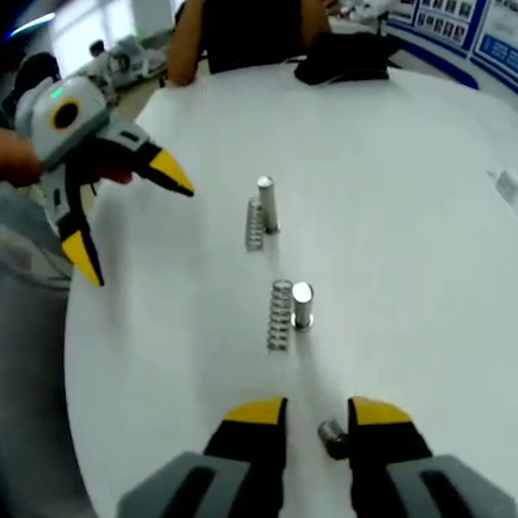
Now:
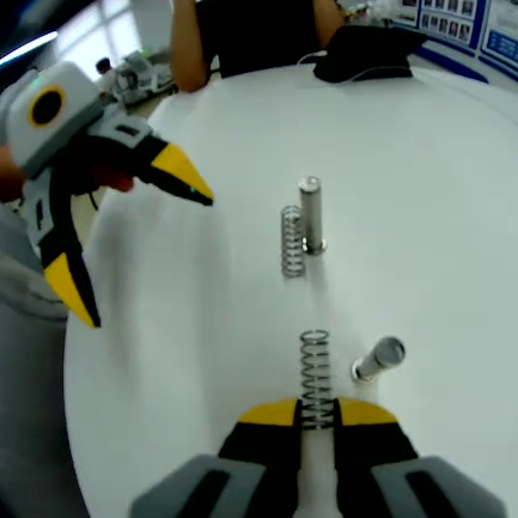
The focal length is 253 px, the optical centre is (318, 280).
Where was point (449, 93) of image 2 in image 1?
[422, 96]
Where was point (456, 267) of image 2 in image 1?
[390, 249]
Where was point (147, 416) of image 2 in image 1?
[134, 362]
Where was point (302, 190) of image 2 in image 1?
[260, 187]
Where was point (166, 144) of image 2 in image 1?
[161, 149]
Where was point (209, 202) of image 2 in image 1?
[191, 194]
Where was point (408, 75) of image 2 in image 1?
[385, 78]
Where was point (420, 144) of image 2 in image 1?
[378, 144]
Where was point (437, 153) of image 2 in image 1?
[392, 153]
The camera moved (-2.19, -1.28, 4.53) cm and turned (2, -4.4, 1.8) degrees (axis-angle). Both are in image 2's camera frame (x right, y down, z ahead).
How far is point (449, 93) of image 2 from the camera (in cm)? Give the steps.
Same point in image 1: (422, 96)
Lens distortion: too large to triangulate
Estimated depth ≈ 36.0 cm
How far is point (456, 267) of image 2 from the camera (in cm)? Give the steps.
Same point in image 1: (390, 249)
Lens distortion: too large to triangulate
Estimated depth ≈ 16.6 cm
